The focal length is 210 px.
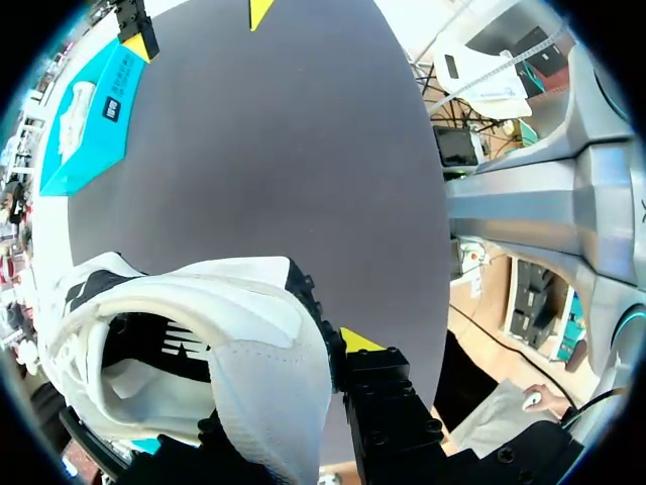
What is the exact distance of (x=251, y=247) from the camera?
0.33 metres

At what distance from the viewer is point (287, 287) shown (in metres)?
0.10

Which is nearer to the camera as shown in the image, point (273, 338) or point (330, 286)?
point (273, 338)

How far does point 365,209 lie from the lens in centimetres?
34.5

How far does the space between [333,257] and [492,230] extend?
1.856 feet

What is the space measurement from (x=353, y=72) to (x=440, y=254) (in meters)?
0.40

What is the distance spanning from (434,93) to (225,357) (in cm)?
172.4

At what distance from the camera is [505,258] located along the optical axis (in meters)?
1.26

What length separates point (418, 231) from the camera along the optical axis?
35.9cm

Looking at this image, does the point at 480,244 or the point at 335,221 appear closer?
the point at 335,221

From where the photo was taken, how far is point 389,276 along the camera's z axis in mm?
363

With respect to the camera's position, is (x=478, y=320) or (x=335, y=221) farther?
(x=478, y=320)

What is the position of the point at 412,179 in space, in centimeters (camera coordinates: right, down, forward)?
(16.4, -12.2, 34.6)

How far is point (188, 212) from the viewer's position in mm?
316

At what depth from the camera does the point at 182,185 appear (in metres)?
0.31

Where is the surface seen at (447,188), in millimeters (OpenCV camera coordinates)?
(507, -236, 726)

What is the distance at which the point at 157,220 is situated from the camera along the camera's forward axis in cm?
31.0

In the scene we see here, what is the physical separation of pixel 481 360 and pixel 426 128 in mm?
2083

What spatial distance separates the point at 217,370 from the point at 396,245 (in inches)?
13.77

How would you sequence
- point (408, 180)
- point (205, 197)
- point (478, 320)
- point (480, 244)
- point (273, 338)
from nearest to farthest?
1. point (273, 338)
2. point (205, 197)
3. point (408, 180)
4. point (480, 244)
5. point (478, 320)

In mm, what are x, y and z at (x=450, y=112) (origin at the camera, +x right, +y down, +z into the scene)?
(883, -919, 1041)

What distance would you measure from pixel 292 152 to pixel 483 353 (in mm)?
2159

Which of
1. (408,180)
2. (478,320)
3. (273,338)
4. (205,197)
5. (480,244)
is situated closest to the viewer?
(273,338)
